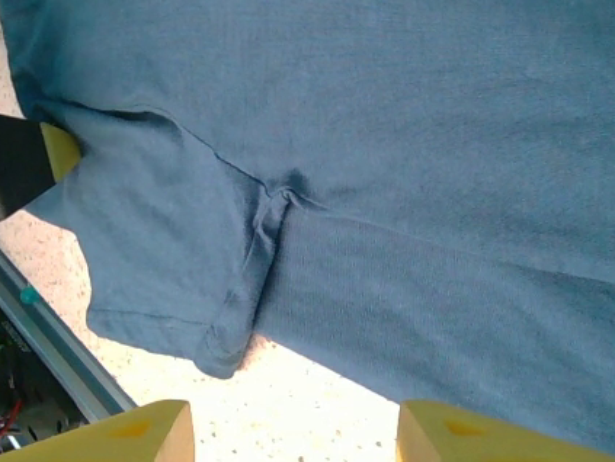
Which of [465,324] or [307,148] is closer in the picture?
[465,324]

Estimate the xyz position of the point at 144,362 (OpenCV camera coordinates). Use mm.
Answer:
(-100, 81, 348)

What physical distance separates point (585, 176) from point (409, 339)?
0.09 metres

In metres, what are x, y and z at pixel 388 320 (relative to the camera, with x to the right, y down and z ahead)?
(0.032, 0.036, 0.231)

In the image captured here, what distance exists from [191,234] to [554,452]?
249mm

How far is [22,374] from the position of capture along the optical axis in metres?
0.44

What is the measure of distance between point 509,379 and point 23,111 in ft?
1.12

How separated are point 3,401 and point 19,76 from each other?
0.25 meters

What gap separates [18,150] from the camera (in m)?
0.30

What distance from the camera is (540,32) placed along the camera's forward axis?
0.18 m

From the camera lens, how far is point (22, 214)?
43.3 centimetres

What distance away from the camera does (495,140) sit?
0.20m

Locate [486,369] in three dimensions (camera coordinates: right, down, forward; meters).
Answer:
(0.064, 0.050, 0.208)

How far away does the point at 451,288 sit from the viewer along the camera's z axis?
21.2cm

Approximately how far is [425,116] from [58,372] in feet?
1.10

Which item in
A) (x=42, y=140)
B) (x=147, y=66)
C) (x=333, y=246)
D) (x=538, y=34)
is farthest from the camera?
(x=42, y=140)

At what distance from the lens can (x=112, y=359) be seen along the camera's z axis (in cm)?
37.1

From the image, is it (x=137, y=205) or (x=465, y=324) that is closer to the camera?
(x=465, y=324)

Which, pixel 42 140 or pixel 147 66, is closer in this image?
pixel 147 66

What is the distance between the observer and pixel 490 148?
0.644 feet

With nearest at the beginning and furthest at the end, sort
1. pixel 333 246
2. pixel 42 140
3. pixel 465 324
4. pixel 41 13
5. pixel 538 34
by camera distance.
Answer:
pixel 538 34 → pixel 465 324 → pixel 333 246 → pixel 42 140 → pixel 41 13

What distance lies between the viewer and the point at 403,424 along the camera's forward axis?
3.53 inches

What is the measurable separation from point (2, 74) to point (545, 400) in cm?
43.2
